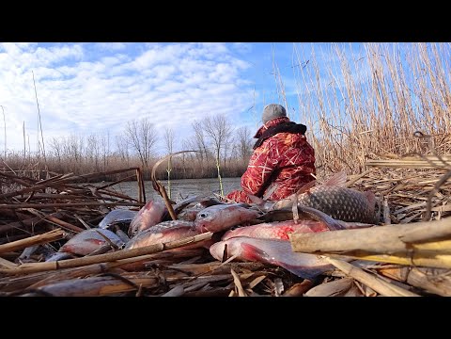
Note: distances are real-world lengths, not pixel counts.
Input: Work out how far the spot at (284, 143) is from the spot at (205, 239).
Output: 2.00m
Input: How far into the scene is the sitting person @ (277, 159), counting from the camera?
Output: 4.27m
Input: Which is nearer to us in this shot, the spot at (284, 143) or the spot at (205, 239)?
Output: the spot at (205, 239)
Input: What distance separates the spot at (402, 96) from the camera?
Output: 5.23m
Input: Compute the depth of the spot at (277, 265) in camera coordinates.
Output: 2.26m
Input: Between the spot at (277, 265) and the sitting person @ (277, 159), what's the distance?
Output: 2.07m
